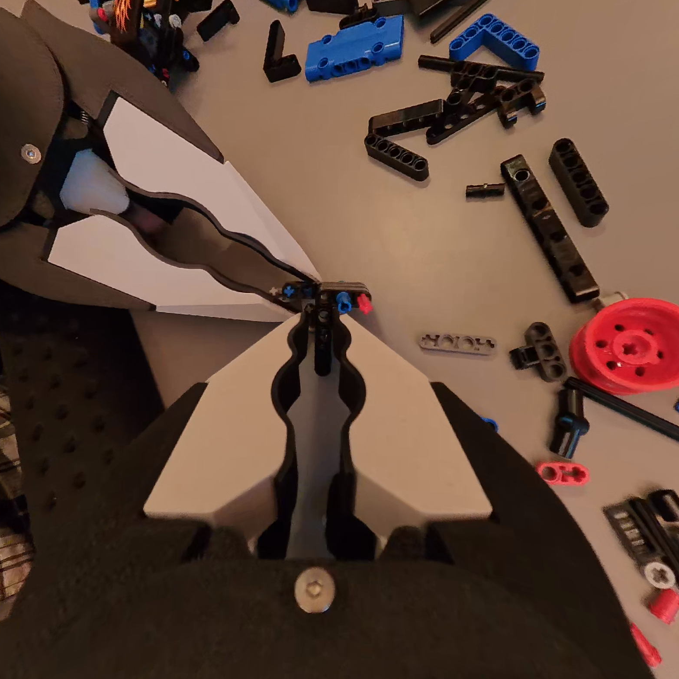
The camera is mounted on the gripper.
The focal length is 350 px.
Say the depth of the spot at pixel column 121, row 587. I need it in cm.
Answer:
5.0 centimeters
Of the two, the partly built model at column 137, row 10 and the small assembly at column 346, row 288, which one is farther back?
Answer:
the partly built model
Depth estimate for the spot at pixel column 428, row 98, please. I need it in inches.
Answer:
7.4 inches
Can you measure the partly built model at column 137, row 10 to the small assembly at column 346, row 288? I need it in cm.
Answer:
22.0 centimeters
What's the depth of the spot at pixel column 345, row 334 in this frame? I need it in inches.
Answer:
4.7 inches
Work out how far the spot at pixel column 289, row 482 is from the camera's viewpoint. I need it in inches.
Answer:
2.8 inches
